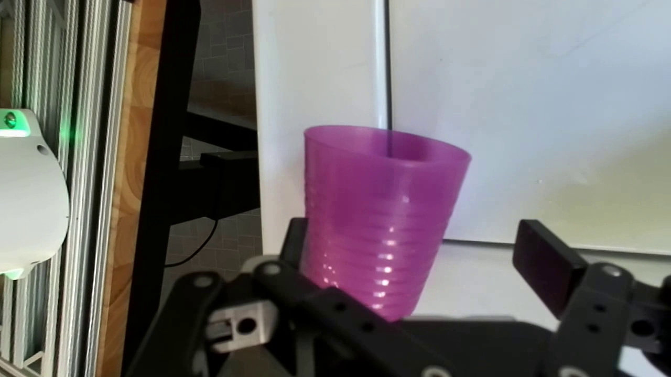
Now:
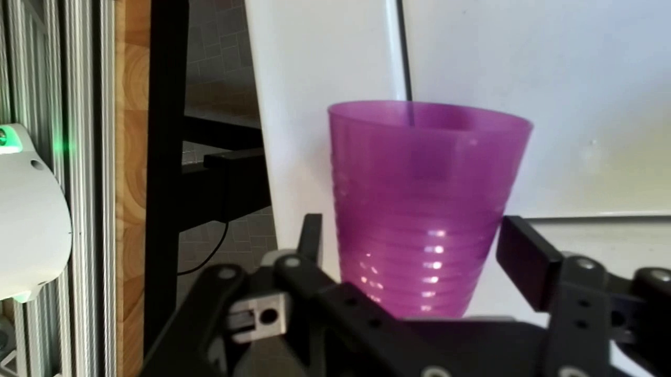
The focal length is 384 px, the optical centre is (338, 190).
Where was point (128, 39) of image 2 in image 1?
[140, 41]
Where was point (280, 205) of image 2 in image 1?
[268, 208]
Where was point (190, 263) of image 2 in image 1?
[177, 257]
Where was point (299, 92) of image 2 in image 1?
[293, 109]
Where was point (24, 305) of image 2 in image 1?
[14, 282]
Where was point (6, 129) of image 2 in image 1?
[16, 113]
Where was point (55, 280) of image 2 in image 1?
[48, 261]
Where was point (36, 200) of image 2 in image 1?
[39, 183]
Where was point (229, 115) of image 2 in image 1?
[228, 115]
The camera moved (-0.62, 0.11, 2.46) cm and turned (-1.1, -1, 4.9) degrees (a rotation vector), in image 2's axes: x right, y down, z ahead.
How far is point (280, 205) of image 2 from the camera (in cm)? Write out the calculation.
In image 1: (268, 208)
Lens distortion: small
Without the rotation = (268, 208) rotated by (1.1, 1, -4.9) degrees = (276, 206)
Disparity in x = 276 - 280 = -4 px, too small to triangulate
Depth by eye ~ 22.1 cm
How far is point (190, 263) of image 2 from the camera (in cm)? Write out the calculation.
In image 1: (177, 257)
Lens distortion: small
Without the rotation = (177, 257) rotated by (1.1, 1, -4.9) degrees = (191, 262)
Disparity in x = 191 - 190 = 1 px, too small to triangulate
Depth by eye ~ 146.9 cm
